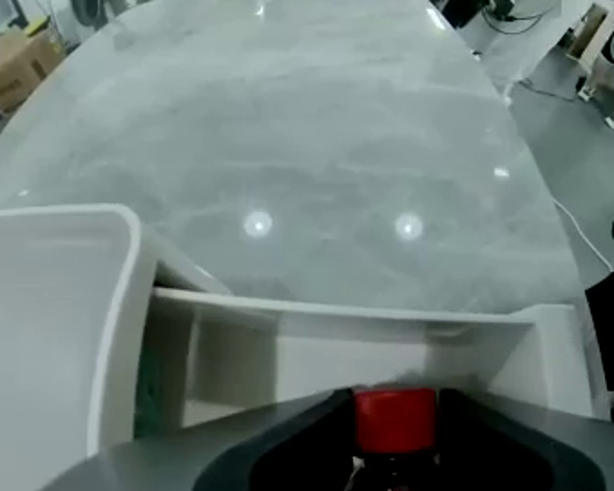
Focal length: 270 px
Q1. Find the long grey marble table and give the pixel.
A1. (301, 113)

